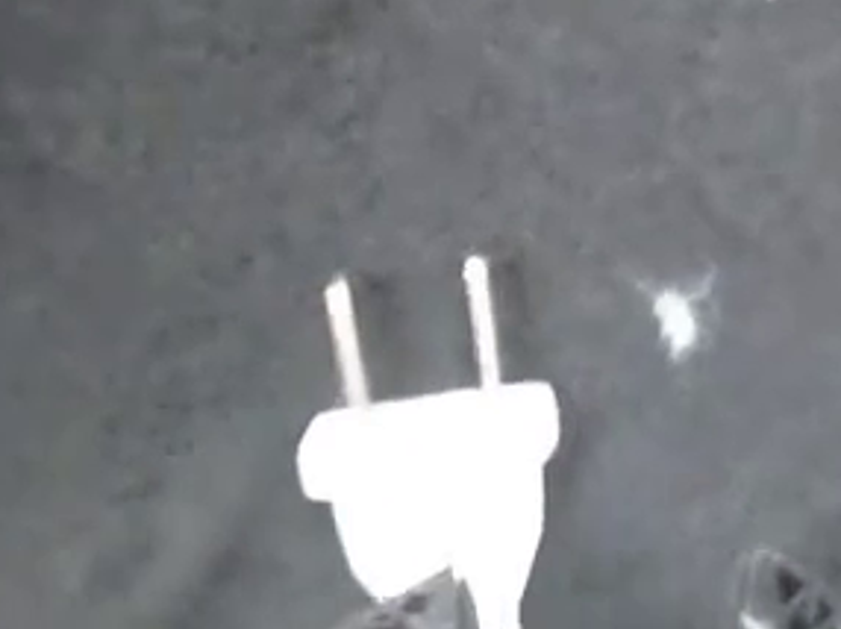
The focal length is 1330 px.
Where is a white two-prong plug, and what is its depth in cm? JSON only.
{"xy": [430, 483], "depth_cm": 12.9}
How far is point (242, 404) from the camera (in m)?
0.13
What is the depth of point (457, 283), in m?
0.13
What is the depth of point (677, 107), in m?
0.13
